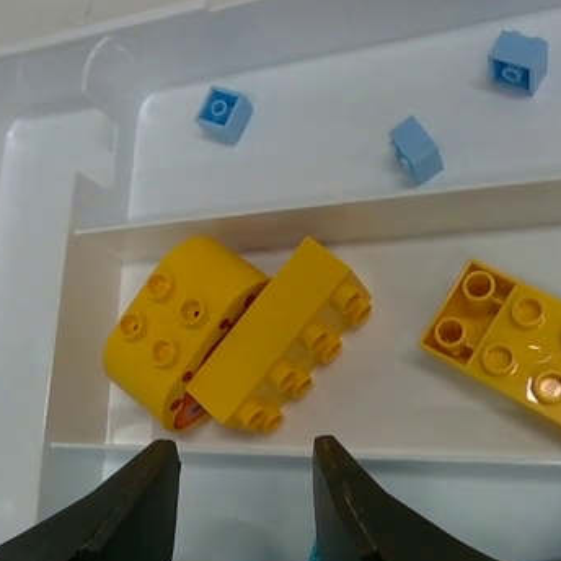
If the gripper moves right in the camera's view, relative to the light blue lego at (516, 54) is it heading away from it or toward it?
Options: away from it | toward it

toward it

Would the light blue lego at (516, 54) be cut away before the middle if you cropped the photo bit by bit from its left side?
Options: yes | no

no

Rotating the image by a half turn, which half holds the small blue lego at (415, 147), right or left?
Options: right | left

left

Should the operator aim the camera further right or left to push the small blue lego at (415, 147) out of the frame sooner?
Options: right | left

left

